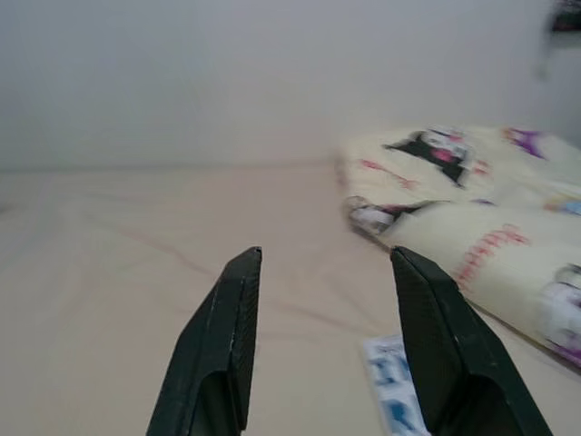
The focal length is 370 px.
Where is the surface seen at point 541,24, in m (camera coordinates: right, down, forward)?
(0.646, -0.488, 0.939)

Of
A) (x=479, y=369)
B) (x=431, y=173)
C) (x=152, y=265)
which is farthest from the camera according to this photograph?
(x=431, y=173)

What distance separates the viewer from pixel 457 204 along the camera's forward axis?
0.684 meters

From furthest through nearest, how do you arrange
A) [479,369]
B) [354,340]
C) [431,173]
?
[431,173], [354,340], [479,369]

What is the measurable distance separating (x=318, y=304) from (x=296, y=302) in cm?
3.9

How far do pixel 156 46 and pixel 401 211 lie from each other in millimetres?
765

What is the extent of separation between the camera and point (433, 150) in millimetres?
972

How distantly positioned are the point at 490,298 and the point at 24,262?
3.046 feet

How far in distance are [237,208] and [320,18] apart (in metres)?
0.528

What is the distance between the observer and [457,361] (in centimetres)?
6.9

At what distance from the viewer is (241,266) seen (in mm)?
96

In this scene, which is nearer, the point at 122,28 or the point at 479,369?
the point at 479,369

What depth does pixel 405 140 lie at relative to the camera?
39.43 inches

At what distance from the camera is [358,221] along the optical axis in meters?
0.781

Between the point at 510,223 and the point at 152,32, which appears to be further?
the point at 152,32

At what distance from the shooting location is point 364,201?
0.803 m

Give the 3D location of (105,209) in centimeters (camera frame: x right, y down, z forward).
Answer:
(-48.1, -1.1, 95.3)

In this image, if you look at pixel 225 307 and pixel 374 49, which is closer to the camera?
pixel 225 307

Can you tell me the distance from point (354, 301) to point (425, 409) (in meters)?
0.570

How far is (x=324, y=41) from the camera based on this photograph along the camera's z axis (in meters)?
0.960

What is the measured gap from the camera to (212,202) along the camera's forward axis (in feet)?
3.145

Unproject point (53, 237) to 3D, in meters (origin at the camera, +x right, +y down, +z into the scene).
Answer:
(-0.562, 0.056, 0.864)

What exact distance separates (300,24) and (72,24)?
0.591 m
